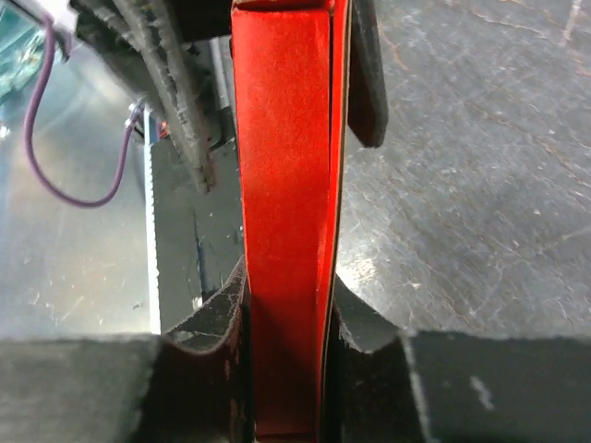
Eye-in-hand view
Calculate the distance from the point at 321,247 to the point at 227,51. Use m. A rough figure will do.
0.43
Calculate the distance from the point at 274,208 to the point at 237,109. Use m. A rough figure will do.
0.03
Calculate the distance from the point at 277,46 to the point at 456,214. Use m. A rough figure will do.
0.23
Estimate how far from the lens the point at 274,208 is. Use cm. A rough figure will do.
9
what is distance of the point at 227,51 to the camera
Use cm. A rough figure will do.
45
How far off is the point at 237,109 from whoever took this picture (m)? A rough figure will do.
0.09
